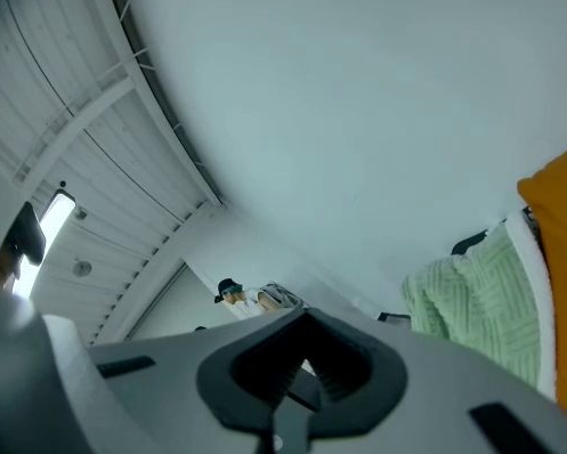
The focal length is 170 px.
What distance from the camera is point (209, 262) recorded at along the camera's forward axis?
1982 millimetres

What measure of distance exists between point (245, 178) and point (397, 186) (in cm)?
100.1

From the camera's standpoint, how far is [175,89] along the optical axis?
2.755 feet

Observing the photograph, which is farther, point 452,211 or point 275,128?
point 275,128

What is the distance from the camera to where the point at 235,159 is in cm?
104.1

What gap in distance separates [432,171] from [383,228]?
12.31 inches

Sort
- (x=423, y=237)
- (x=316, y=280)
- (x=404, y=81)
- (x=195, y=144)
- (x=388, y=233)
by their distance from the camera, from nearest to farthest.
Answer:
(x=404, y=81), (x=423, y=237), (x=388, y=233), (x=195, y=144), (x=316, y=280)

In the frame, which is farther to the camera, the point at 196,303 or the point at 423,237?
the point at 196,303

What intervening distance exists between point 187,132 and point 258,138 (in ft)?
3.130

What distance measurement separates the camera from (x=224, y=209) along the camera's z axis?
2.200 m

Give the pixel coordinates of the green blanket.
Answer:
[477,306]

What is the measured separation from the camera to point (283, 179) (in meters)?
0.836

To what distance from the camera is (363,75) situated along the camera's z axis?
0.830 feet

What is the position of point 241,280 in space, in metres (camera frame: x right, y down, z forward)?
(-0.469, 0.578, 1.846)

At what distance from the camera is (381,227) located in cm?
57.3

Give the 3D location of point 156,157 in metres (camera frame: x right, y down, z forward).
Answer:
(-1.138, -0.600, 1.328)

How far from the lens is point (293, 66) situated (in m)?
0.337

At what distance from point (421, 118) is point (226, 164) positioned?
1232 millimetres
